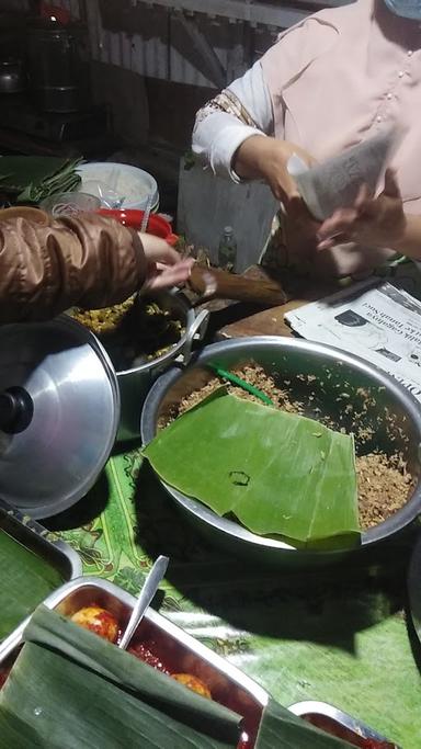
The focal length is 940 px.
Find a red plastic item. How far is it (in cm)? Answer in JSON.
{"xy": [136, 223], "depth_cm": 188.6}
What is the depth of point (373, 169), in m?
1.427
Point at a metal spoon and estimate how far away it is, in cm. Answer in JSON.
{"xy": [145, 599], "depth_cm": 112.9}
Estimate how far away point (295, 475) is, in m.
1.265
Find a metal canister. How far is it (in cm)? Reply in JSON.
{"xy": [58, 67], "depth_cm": 266.0}
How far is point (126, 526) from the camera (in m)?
1.307
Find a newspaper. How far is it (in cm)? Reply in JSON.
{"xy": [343, 173], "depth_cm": 141.7}
